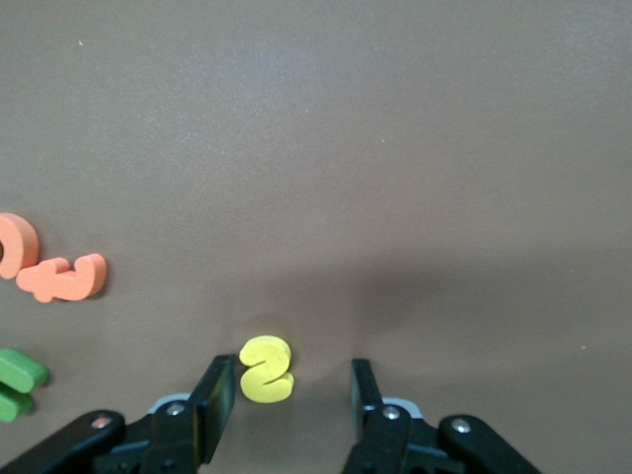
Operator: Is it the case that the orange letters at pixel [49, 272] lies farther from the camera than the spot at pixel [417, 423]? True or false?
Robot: true
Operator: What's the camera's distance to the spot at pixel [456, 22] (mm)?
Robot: 141 millimetres from the camera.
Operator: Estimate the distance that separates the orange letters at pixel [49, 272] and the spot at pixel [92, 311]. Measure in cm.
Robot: Estimated: 2.2 centimetres.
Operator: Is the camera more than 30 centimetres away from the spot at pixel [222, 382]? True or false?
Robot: false
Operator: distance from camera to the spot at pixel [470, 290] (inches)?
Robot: That's 5.9 inches.
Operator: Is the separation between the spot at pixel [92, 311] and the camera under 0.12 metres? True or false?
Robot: false
